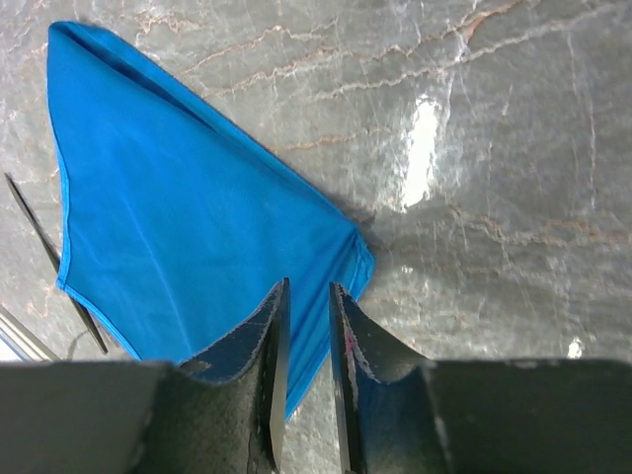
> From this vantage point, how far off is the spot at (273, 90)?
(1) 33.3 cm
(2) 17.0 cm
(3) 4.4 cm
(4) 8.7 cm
2
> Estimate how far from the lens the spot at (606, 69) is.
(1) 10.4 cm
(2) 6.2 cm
1
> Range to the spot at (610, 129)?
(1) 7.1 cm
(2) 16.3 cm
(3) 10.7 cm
3
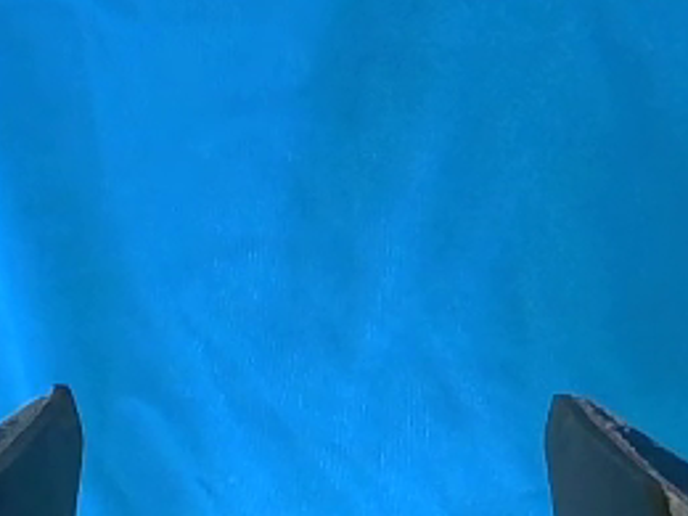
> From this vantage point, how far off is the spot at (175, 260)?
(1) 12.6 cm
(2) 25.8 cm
2
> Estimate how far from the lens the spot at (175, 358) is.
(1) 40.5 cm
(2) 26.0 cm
2
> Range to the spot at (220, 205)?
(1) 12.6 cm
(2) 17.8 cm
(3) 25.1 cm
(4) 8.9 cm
3
